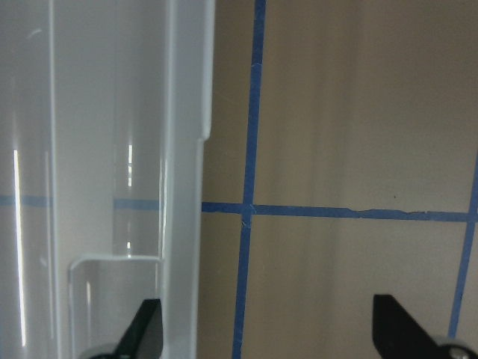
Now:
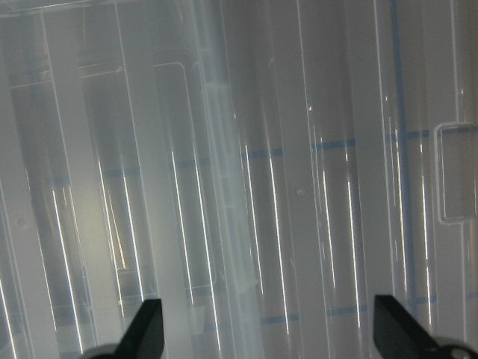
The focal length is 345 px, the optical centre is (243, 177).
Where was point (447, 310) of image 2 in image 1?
out of view
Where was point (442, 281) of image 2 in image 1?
out of view
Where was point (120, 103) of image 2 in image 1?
out of view
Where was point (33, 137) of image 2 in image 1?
out of view
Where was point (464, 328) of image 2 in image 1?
out of view
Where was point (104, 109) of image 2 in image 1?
out of view
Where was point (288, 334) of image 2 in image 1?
out of view
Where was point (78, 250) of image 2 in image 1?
out of view
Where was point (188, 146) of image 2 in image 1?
out of view
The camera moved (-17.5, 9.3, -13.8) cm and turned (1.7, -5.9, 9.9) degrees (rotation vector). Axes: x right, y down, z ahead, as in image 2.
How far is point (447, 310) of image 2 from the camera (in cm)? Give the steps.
Same point in image 1: out of view, so can't triangulate
Depth: about 50.7 cm
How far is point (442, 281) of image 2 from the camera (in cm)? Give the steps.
Same point in image 1: out of view, so can't triangulate
Depth: about 50.1 cm
